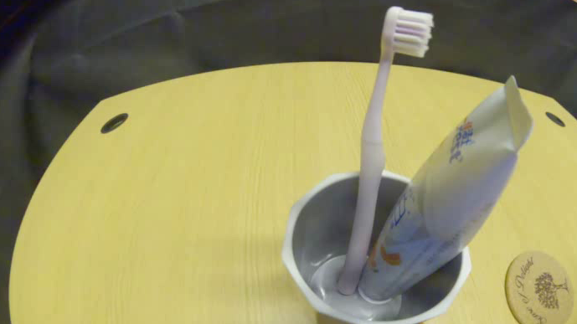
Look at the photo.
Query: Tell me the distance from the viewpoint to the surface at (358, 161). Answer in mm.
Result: 281 mm
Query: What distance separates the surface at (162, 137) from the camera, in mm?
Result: 354 mm
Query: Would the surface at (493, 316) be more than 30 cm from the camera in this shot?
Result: nope
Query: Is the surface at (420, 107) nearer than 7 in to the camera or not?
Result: nope
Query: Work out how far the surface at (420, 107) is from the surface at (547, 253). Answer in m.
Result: 0.288 m
